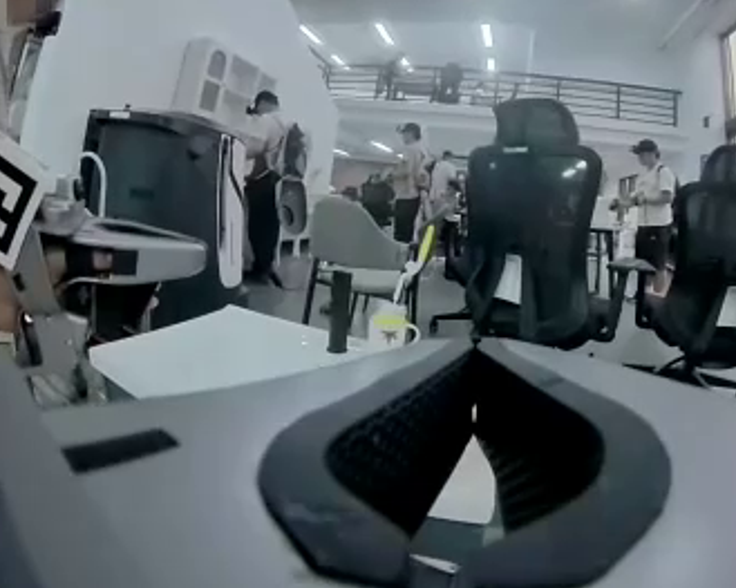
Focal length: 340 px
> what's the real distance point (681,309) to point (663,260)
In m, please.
About 1.9 meters.
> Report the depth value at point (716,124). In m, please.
About 2.7 meters.
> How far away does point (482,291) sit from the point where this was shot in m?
About 1.2 meters.
